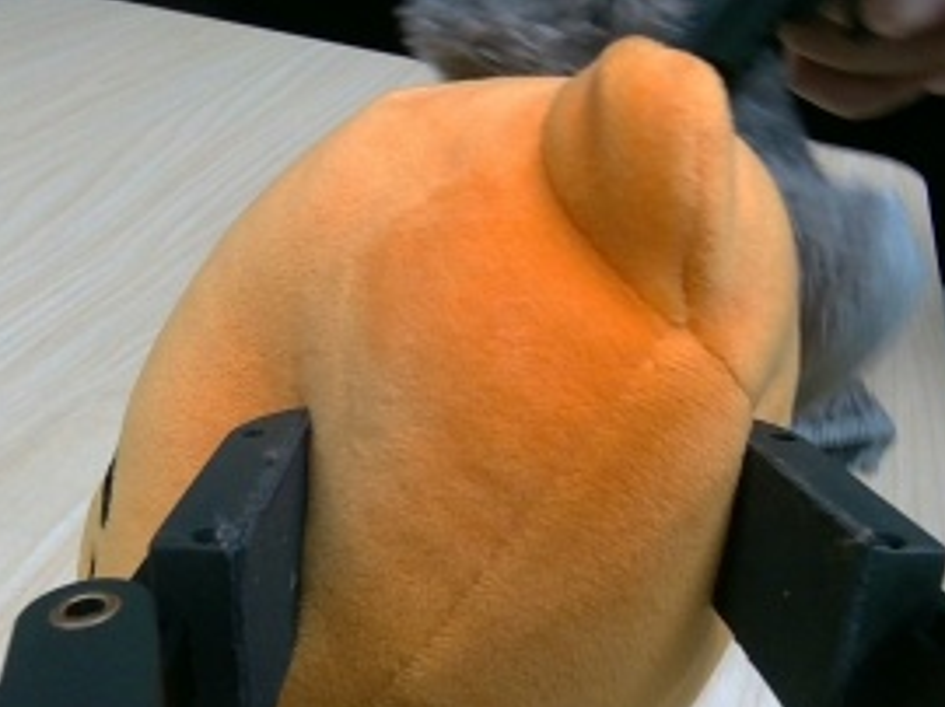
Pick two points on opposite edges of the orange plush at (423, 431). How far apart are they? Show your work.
Actual span ≈ 7.6 cm
Edge pixels: (151, 353), (726, 518)
Apparent span = √((726 − 151)² + (518 − 353)²) = 598 px
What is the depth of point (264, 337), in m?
0.09
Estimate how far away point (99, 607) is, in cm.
6.4
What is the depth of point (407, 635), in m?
0.08
